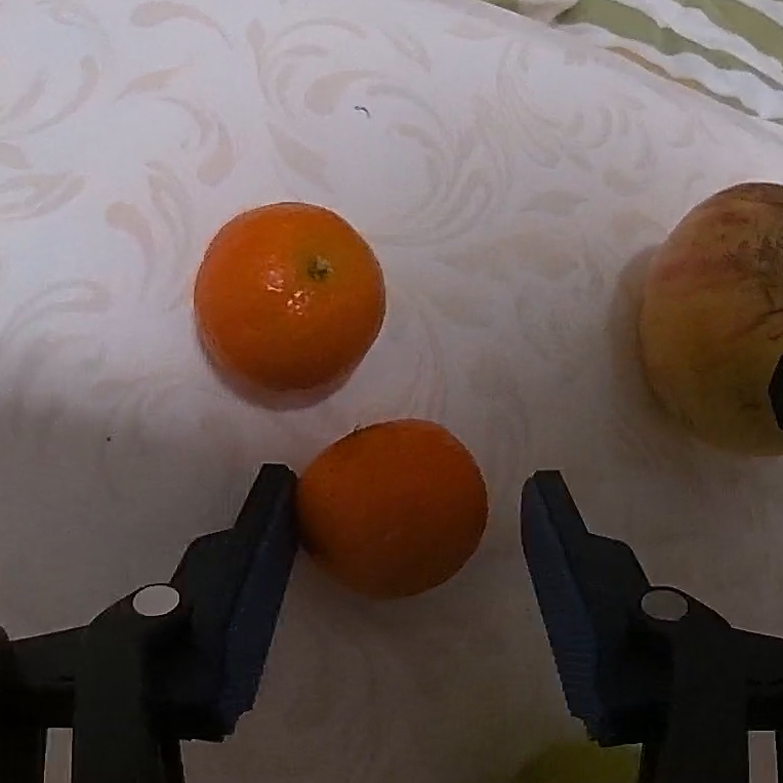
Check whether the width of the small orange mandarin at <289, 285> is under 6 cm. Answer: Yes
